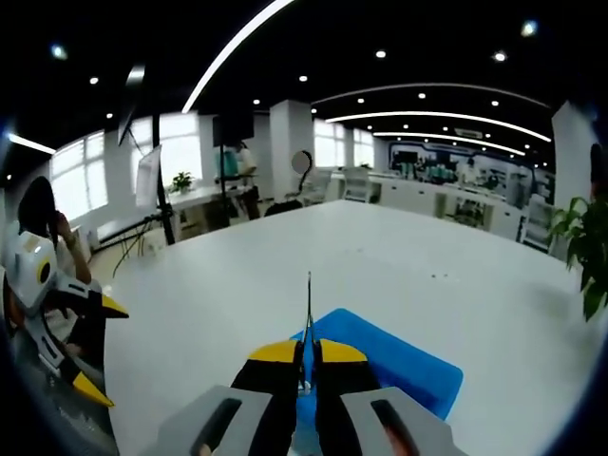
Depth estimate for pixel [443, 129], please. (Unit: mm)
4071 mm
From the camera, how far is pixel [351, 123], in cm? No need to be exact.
537 cm
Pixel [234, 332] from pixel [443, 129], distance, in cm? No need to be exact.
653 cm
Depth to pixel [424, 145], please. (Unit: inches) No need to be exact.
186 in
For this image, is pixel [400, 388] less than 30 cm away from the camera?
Yes
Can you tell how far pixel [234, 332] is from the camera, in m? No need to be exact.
0.26 m
